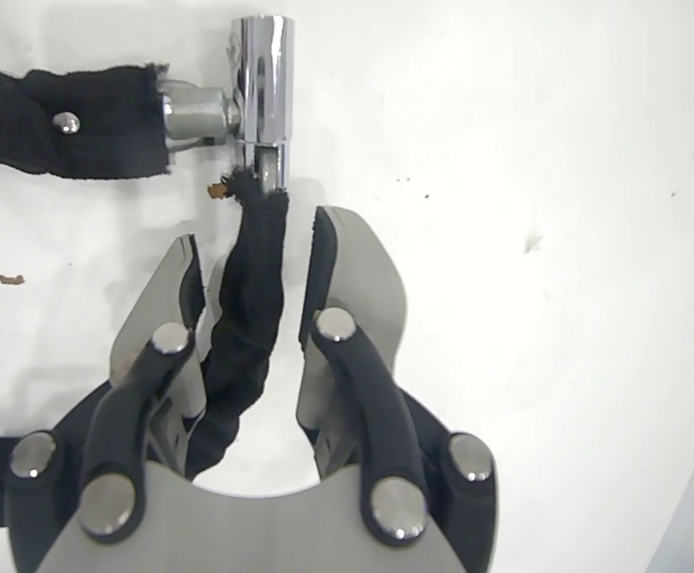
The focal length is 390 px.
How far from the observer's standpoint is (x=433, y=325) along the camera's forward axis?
7.34 inches

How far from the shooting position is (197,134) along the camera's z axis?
0.102m

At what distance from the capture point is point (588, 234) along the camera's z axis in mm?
196

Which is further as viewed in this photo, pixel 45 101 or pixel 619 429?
pixel 619 429

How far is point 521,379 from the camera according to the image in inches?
8.85

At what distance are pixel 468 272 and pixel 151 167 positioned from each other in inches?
5.38

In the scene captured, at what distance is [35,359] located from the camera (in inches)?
4.97

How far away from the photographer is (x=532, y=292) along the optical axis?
19.9 centimetres

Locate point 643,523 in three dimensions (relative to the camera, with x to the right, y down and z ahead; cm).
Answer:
(24.1, 19.4, 36.4)

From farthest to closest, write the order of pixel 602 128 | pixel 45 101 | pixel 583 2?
pixel 602 128 → pixel 583 2 → pixel 45 101

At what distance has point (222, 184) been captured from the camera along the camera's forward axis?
124 millimetres

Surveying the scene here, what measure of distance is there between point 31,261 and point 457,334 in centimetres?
17.8

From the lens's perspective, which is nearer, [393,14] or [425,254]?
[393,14]

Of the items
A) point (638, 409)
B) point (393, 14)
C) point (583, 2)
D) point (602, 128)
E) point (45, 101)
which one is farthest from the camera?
point (638, 409)

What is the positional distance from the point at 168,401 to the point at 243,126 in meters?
0.073

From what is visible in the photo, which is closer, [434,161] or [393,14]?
[393,14]

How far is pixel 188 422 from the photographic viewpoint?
3.30 inches

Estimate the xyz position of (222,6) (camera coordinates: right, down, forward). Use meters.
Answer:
(-0.036, -0.083, 0.102)

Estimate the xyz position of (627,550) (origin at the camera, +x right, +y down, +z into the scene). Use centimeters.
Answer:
(23.9, 22.6, 38.1)

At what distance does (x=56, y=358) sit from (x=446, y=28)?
184mm

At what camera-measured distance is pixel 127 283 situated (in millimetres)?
127

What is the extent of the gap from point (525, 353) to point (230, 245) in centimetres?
16.1
